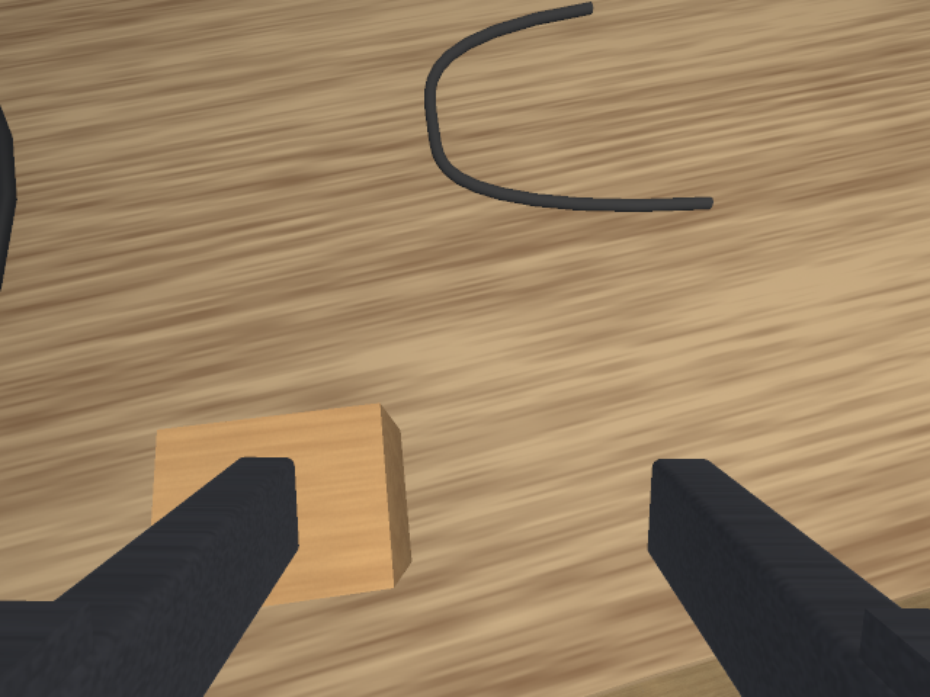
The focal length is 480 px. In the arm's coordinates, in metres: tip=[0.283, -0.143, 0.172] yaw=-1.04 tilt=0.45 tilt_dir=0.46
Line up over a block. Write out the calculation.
Block: at (326, 491)
Going straight down, the gripper lands at: (464, 503)
Gap right in the image ≈ -0.041 m
Gap up in the image ≈ 0.004 m
Image right, in the arm's axes = (cos(yaw), sin(yaw)) = (cos(-1.04), sin(-1.04)) = (0.506, -0.862)
Image up, in the arm's axes = (-sin(yaw), cos(yaw)) = (0.862, 0.506)
Move = gap right * image right + gap up * image up = -0.041 * (0.506, -0.862) + 0.004 * (0.862, 0.506) = (-0.017, 0.037) m
Goal = tip + move = (0.283, -0.143) + (-0.017, 0.037) = (0.266, -0.106) m
Length of the move = sqrt((-0.017)^2 + 0.037^2) = 0.041 m
Lined up before moving (within 0.02 m)? 0.041 >= 0.02, so no
